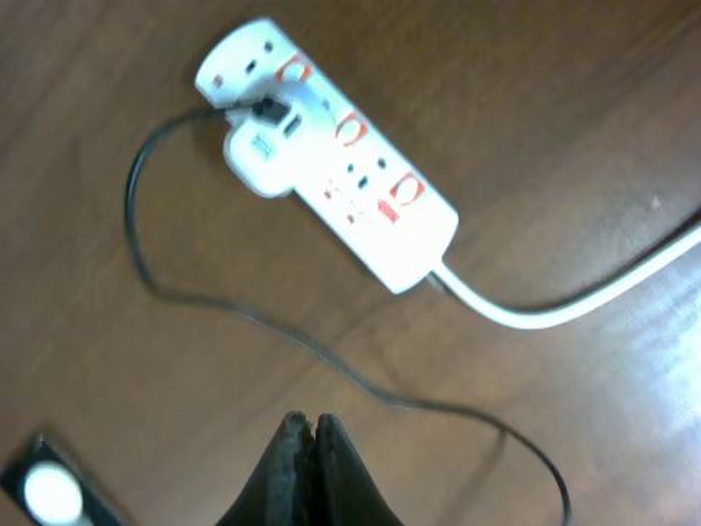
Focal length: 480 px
Q1. How far is the spot at (565,225) from me, looking through this camera?
[1] 24.6 inches
[2] 7.1 inches
[3] 13.2 inches
A1. [3] 13.2 inches

Q2. Is the spot at (78,373) located more distant from the camera compared to the spot at (652,63)?
[1] Yes
[2] No
A2. [1] Yes

Q3. Could you check if the spot at (138,174) is closer to the camera than 36 inches?
[1] No
[2] Yes
A3. [2] Yes

Q4. Can you measure the spot at (253,377) to the spot at (583,133)?
[1] 11.6 inches
[2] 19.6 inches
A4. [1] 11.6 inches

Q5. Does the spot at (253,377) lie beyond 31 inches of the camera?
[1] No
[2] Yes
A5. [1] No

Q6. Depth check: which is nearer the camera, the spot at (583,133) or the spot at (37,420)?
[1] the spot at (37,420)
[2] the spot at (583,133)
A6. [2] the spot at (583,133)

